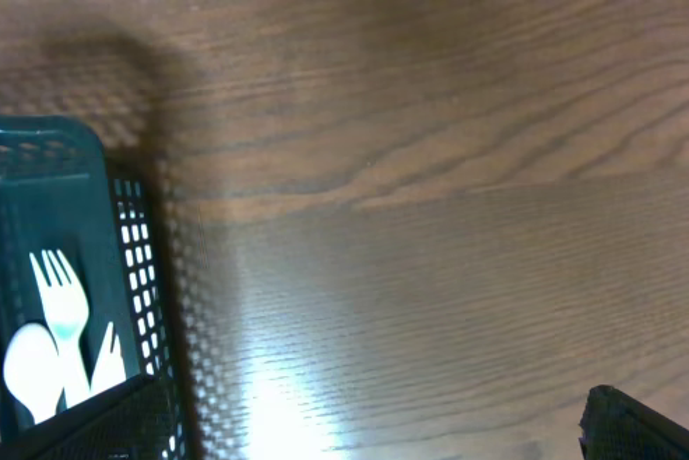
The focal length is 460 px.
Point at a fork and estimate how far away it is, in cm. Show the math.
Location: (63, 299)
Opposite edges: (50, 330), (87, 321)
Apparent size = √((87 − 50)² + (330 − 321)²) = 38 px
True size ≈ 2.2 cm
Distance = focal length × true size ÷ apparent size = 460 × 2.2 ÷ 38 = 26.6 cm
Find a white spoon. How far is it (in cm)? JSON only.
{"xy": [32, 371], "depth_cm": 27.1}
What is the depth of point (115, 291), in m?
0.210
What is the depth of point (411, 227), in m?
0.298
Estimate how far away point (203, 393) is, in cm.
29.8
